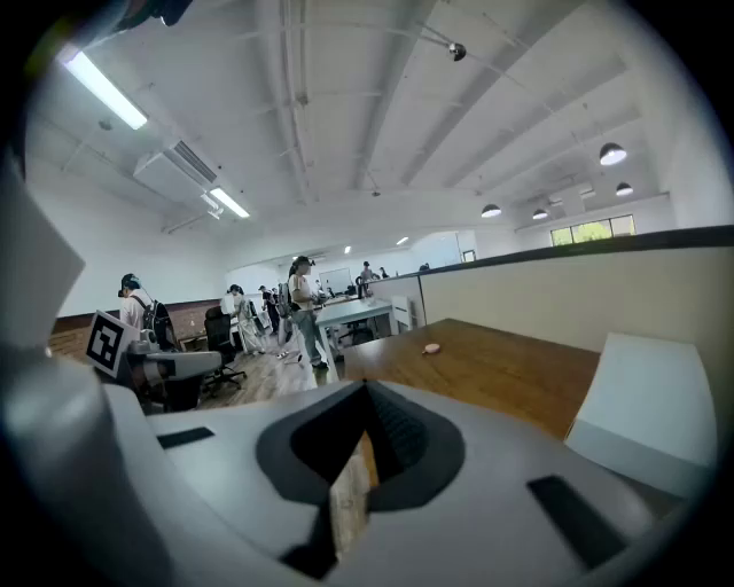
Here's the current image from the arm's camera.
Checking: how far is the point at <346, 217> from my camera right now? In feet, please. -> The point at <346, 217> sits 13.1 ft from the camera.
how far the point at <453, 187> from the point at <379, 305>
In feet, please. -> The direct distance between the point at <453, 187> and the point at <379, 305> works out to 14.4 ft.
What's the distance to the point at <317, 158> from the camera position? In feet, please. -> Looking through the camera, the point at <317, 158> is about 8.6 ft away.
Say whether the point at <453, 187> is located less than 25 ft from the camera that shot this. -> Yep
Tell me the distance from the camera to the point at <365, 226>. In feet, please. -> Looking through the camera, the point at <365, 226> is about 13.4 ft away.
